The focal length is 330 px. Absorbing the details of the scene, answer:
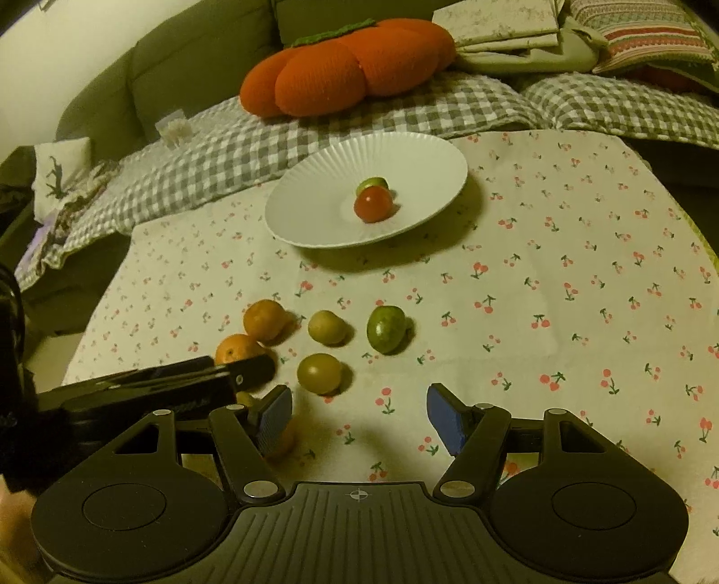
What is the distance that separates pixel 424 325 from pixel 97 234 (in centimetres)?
70.1

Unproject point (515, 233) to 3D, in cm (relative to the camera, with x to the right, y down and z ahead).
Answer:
(13.8, -6.9, 27.3)

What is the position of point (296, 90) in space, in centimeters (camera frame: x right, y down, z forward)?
(-8.6, -29.3, 37.2)

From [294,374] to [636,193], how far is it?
0.39 m

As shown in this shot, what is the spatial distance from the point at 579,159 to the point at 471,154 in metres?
0.14

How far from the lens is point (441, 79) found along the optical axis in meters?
0.44

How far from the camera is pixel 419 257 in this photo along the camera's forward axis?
0.928 ft

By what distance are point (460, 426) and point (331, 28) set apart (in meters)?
0.98

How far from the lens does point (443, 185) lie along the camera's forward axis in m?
0.30

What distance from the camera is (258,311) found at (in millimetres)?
259

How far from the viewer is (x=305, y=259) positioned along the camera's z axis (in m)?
0.33

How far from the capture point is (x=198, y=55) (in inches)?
27.95

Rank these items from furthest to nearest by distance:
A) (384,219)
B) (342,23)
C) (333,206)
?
(342,23) → (333,206) → (384,219)

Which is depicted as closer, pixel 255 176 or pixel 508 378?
pixel 508 378

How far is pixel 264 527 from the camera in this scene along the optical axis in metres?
0.05

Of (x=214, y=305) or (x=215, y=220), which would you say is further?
(x=215, y=220)

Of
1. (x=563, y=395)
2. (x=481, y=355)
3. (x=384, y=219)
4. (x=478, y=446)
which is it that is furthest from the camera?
(x=384, y=219)

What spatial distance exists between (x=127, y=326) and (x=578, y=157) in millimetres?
596

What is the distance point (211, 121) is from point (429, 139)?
2.012ft

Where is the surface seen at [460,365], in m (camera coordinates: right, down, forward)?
(0.066, 0.036, 0.215)

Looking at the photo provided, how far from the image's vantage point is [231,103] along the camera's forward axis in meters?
0.72

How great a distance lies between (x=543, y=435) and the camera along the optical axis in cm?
7.2

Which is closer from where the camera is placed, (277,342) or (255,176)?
(277,342)
